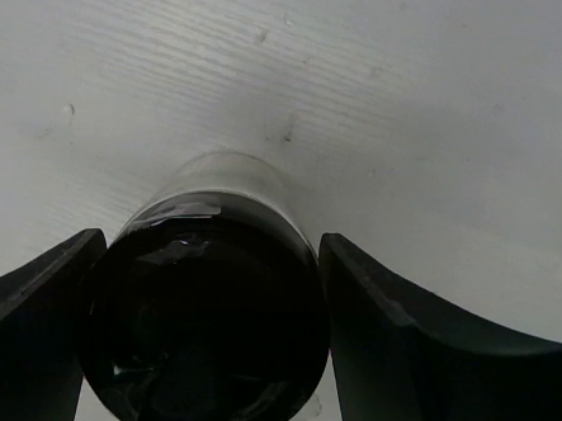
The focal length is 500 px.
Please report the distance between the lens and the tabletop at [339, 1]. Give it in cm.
20.8
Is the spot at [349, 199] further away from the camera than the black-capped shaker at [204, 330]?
yep
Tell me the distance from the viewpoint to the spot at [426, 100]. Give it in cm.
22.0
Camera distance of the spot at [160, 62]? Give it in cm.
20.7
